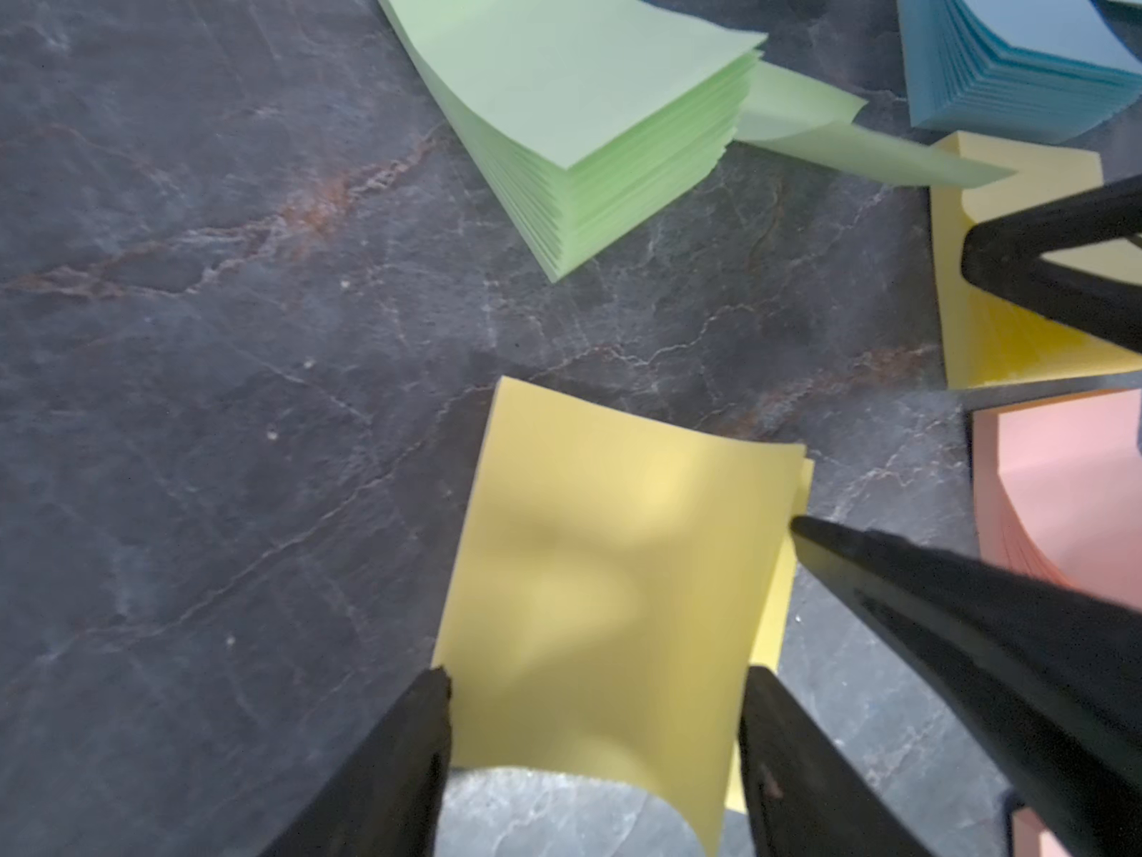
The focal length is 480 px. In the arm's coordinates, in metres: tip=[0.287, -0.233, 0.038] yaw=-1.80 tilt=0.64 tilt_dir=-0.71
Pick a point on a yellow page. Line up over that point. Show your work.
Yellow page: pixel (566, 627)
Where the gripper would land: (565, 669)
Offset right in the picture: about 0.001 m
Offset up in the picture: about 0.008 m
Picture right, in the arm's axes = (cos(yaw), sin(yaw)) = (cos(-1.80), sin(-1.80)) = (-0.227, -0.974)
Picture up, in the arm's axes = (-sin(yaw), cos(yaw)) = (0.974, -0.227)
Move = offset right * picture right + offset up * picture up = 0.001 * (-0.227, -0.974) + 0.008 * (0.974, -0.227) = (0.008, -0.003) m
New position = tip + move = (0.287, -0.233) + (0.008, -0.003) = (0.295, -0.236) m
Distance to move = sqrt(0.008^2 + (-0.003)^2) = 0.009 m
Already lined up (within 0.02 m)? 0.009 < 0.02, so yes
